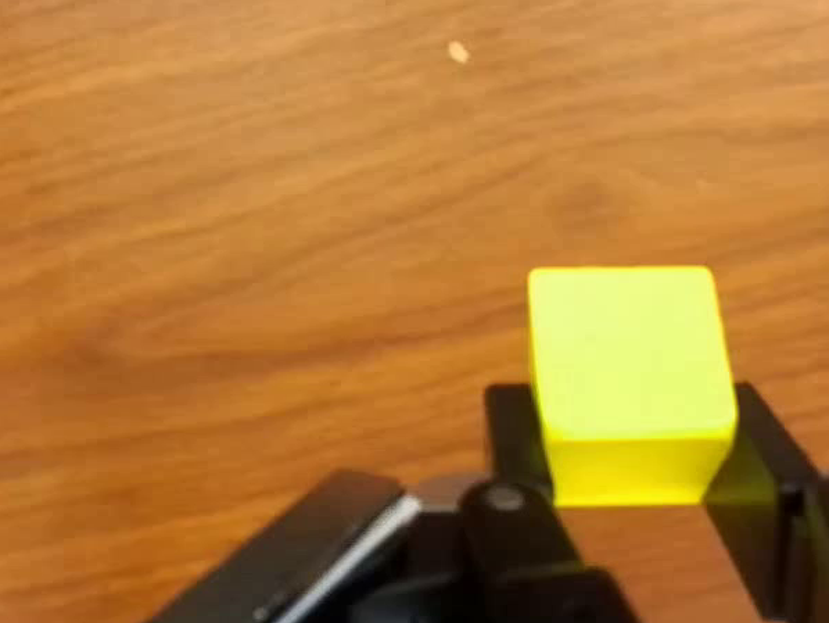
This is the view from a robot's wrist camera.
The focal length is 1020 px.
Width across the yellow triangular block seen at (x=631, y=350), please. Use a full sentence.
The real-world width of the yellow triangular block seen at (x=631, y=350) is close to 3.1 centimeters.
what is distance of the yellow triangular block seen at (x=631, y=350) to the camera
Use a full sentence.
The estimated depth of the yellow triangular block seen at (x=631, y=350) from the camera is 15.8 centimeters.
